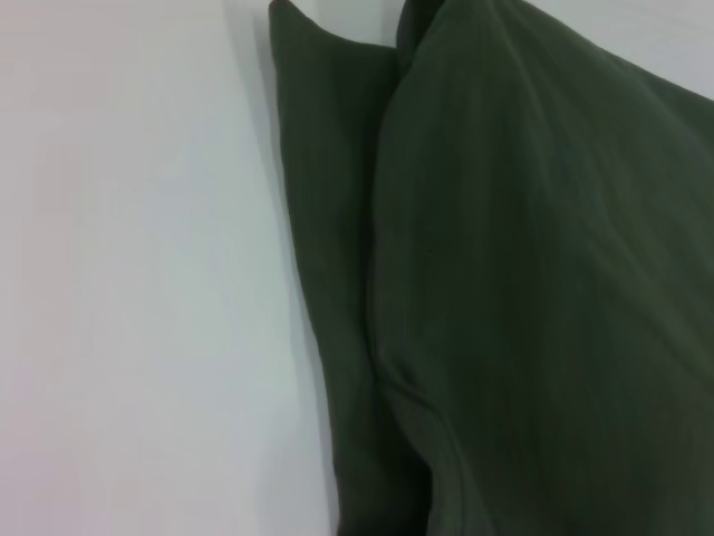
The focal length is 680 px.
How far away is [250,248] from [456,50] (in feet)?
0.347

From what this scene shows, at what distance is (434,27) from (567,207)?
8.2 centimetres

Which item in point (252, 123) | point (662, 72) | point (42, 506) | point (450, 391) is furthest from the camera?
point (662, 72)

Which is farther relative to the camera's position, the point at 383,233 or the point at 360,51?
the point at 360,51

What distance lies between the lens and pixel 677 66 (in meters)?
0.374

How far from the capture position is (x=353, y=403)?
0.668 feet

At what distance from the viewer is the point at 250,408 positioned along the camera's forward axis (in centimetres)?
19.5

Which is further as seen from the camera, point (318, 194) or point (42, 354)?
point (318, 194)

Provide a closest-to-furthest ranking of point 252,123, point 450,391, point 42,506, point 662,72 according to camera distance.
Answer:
point 42,506, point 450,391, point 252,123, point 662,72

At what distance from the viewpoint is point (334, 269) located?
0.219 m

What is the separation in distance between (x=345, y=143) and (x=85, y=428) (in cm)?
12.6

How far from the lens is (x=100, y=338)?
186 millimetres

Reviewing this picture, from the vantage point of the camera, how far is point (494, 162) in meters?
0.234

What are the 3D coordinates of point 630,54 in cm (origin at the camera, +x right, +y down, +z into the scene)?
(14.8, -11.5, 36.1)

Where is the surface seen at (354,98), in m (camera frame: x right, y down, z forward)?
(0.002, -0.064, 0.251)

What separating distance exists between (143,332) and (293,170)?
0.249 ft

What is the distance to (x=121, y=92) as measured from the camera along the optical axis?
223 millimetres

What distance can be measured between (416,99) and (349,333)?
0.088 m

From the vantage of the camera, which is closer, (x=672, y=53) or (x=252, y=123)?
(x=252, y=123)

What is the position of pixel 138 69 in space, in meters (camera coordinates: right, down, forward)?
(-0.070, -0.068, 0.230)

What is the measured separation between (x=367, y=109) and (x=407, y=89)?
1.7cm

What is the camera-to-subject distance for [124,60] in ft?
0.751

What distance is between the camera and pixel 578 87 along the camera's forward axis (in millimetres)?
269
